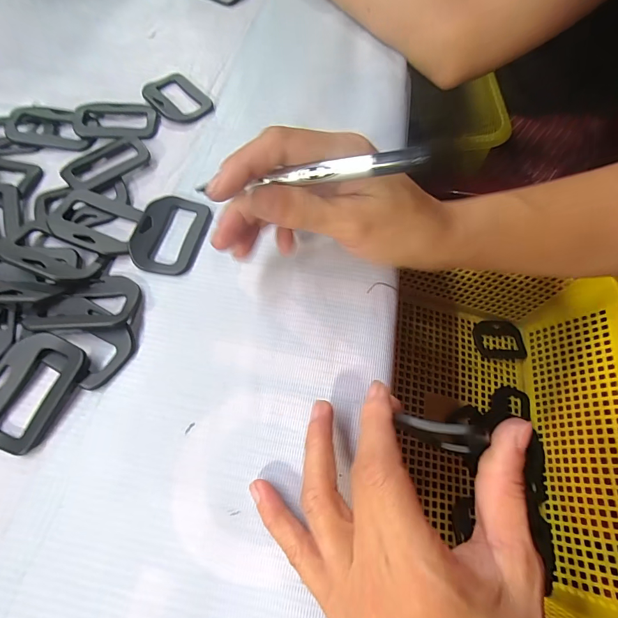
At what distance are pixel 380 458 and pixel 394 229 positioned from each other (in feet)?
0.36

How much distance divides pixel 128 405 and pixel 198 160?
191mm

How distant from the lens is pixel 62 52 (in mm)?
340

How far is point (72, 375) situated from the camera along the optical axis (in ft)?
0.67

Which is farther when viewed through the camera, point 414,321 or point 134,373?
point 414,321

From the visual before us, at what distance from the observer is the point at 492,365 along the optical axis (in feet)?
1.29

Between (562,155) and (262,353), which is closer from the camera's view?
(262,353)

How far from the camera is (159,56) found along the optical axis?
0.34 meters

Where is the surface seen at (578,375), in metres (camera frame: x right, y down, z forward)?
(0.251, 0.062, 0.349)

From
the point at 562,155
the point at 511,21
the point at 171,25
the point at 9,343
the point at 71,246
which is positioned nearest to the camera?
the point at 9,343

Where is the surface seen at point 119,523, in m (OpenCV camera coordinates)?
(-0.091, 0.103, 0.179)

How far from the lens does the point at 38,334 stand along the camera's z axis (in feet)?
0.69

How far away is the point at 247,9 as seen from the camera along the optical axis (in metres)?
0.38

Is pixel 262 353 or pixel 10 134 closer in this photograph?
pixel 262 353

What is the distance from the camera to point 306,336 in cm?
22.6

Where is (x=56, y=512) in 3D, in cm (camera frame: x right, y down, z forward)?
(-12.3, 9.9, 18.2)

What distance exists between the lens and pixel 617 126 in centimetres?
54.5

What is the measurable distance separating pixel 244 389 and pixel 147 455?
0.194ft

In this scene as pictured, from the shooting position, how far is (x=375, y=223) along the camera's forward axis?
0.19 m

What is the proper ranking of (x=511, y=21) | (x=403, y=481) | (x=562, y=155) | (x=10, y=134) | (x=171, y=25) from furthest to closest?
1. (x=562, y=155)
2. (x=171, y=25)
3. (x=511, y=21)
4. (x=10, y=134)
5. (x=403, y=481)

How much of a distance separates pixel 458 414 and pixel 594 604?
16.2 cm

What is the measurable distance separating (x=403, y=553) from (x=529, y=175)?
0.64 metres

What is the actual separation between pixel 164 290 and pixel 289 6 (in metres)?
0.34
